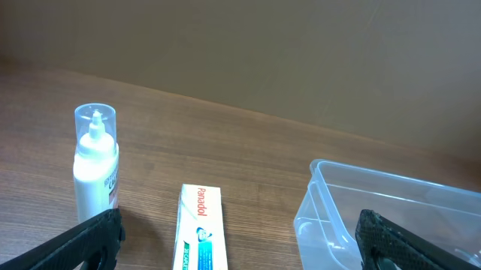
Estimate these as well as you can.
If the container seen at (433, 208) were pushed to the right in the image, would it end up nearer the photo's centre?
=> no
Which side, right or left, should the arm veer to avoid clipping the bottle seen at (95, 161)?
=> right
